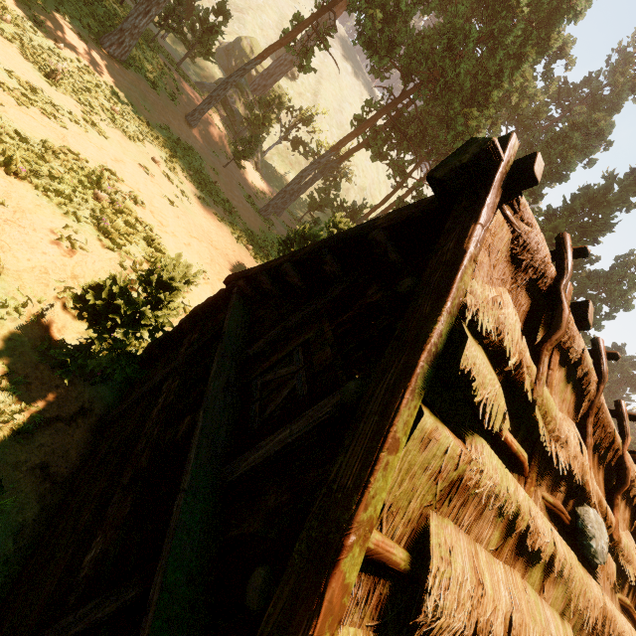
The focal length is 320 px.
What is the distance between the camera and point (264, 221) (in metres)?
26.8

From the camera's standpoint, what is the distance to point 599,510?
4145 mm

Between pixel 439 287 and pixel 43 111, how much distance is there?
14104 mm

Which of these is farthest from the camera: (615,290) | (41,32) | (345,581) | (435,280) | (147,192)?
(615,290)

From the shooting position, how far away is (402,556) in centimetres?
182

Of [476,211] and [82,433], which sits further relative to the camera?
[82,433]

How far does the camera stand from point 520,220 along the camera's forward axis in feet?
10.4

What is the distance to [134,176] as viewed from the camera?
1273 centimetres

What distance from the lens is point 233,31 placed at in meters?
45.2

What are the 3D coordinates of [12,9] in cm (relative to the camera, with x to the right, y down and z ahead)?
(-1229, -1241, 1279)

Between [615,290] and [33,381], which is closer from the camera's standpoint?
[33,381]

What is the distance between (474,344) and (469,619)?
1.63 metres

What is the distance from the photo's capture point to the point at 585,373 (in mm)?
4191

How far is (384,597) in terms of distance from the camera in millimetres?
1763

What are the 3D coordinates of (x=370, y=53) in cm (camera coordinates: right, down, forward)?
(338, -1718, 2062)

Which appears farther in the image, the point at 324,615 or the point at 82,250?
the point at 82,250

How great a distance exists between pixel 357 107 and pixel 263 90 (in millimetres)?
44325

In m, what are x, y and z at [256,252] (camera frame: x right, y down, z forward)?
(-4.24, -4.51, 22.05)

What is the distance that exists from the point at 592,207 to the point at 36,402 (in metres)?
51.1

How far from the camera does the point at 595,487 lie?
13.3 feet

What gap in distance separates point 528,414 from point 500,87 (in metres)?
28.4

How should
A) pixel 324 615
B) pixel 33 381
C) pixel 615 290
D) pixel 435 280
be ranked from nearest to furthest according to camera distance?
1. pixel 324 615
2. pixel 435 280
3. pixel 33 381
4. pixel 615 290

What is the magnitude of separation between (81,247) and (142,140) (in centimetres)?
1144
